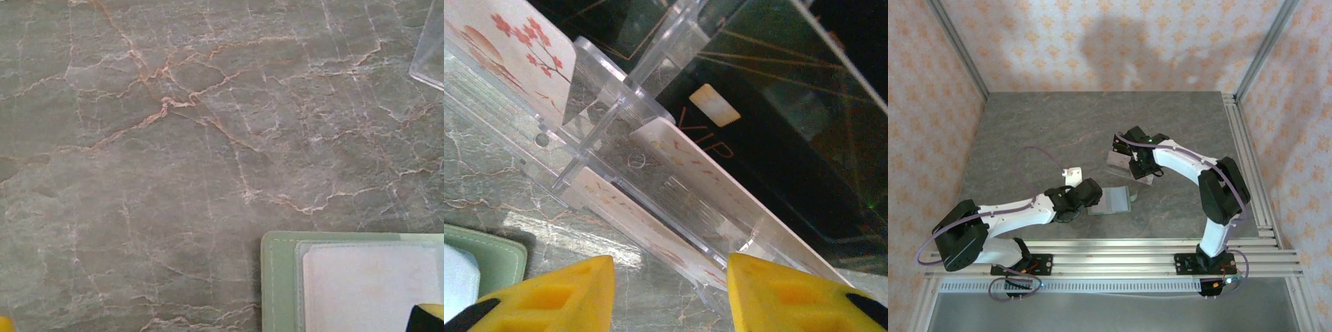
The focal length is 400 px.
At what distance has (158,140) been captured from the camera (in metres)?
0.169

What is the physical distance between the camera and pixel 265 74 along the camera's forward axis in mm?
184

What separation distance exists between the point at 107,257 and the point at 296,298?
0.074 meters

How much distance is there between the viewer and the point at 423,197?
174 millimetres

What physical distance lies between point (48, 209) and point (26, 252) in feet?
0.061

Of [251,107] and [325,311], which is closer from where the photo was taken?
[325,311]

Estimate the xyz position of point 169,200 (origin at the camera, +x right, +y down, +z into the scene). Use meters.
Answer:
(-0.022, 0.014, 0.163)

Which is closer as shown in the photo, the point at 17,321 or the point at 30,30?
the point at 17,321

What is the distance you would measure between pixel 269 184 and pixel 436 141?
0.262 feet

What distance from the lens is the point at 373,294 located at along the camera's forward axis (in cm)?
15.1

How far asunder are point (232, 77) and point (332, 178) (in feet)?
0.207

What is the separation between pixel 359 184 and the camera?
0.173 meters

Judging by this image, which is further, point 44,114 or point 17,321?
point 44,114

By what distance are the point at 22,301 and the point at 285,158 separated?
4.70 inches

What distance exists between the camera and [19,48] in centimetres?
17.5

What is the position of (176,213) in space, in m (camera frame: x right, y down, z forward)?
(-0.019, 0.019, 0.161)

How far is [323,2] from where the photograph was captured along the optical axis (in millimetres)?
198

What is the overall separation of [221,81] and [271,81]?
0.023 meters

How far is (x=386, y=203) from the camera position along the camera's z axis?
17.2 cm

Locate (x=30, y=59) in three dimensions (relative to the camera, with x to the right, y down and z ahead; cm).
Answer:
(-8.5, -4.8, 17.4)

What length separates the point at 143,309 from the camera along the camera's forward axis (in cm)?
14.9
